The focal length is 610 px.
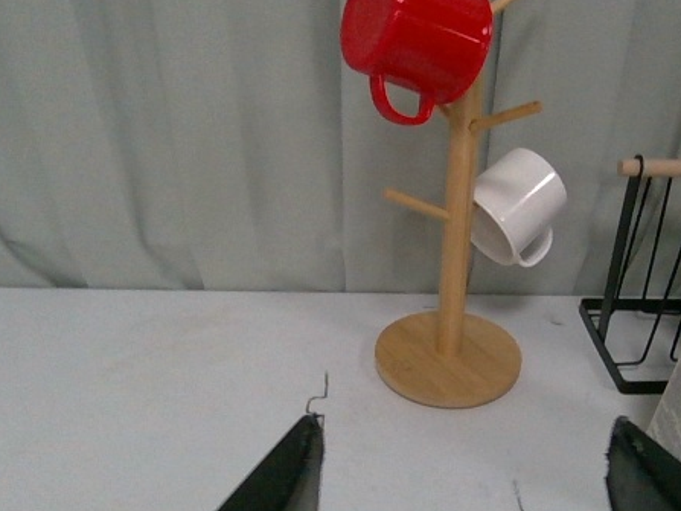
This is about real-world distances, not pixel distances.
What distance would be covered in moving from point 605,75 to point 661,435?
27.8cm

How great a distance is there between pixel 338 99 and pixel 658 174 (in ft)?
0.854

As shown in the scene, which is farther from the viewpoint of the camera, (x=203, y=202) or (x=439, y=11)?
(x=203, y=202)

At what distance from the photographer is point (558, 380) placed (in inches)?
19.42

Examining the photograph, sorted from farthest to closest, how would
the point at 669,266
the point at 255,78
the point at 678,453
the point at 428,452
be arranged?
the point at 669,266 → the point at 255,78 → the point at 428,452 → the point at 678,453

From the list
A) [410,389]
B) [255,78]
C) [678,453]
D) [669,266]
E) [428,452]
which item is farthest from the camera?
[669,266]

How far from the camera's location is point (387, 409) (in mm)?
473

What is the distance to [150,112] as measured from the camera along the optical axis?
1.760 ft

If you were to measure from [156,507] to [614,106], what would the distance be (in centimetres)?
45.9

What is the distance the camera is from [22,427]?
1.569ft

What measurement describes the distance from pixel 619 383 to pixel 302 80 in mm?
359

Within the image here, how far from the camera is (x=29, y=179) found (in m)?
0.583

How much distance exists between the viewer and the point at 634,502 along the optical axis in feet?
0.271

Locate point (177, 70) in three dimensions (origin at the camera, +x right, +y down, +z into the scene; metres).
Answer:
(-0.127, -0.145, 0.502)

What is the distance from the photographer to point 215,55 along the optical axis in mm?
496

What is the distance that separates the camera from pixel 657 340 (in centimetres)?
52.5

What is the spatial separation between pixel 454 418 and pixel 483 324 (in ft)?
0.380

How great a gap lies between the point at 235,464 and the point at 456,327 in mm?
202

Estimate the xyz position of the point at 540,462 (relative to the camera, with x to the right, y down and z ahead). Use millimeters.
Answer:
(142, 148, 414)

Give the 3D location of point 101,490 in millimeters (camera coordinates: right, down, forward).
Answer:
(-162, 160, 420)

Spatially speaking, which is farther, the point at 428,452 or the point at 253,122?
the point at 253,122

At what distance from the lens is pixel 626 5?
445 millimetres
